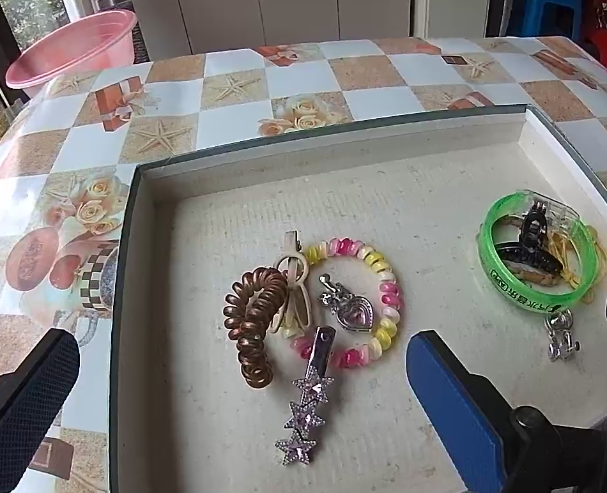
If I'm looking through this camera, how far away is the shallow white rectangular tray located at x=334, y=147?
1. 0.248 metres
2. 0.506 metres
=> 1. 0.248 metres
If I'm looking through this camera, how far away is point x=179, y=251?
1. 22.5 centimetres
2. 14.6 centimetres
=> 1. 22.5 centimetres
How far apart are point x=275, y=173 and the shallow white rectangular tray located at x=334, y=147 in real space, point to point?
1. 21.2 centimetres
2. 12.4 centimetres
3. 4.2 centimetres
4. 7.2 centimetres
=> 3. 4.2 centimetres
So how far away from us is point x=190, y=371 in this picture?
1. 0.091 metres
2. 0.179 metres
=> 2. 0.179 metres
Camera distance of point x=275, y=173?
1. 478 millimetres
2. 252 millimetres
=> 2. 252 millimetres
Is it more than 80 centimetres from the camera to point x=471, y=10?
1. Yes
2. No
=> 1. Yes
